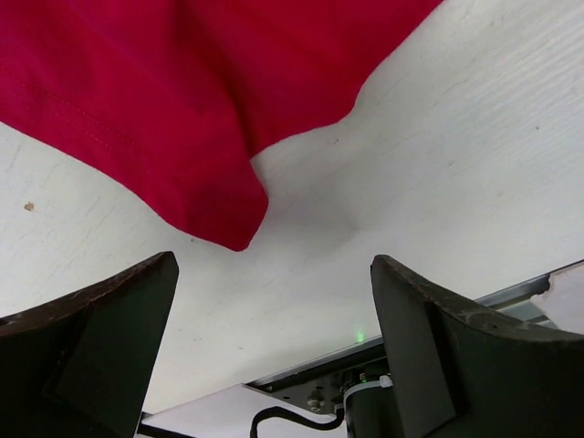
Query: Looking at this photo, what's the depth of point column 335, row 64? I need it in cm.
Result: Its depth is about 11.1 cm.
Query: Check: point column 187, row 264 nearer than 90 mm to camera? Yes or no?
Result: No
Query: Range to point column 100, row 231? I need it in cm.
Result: Looks like 18.2 cm.
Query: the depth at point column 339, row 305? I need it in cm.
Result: 21.6 cm, roughly.
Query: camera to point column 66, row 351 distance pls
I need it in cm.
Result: Close to 7.8 cm.
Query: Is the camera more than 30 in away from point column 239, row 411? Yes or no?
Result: No
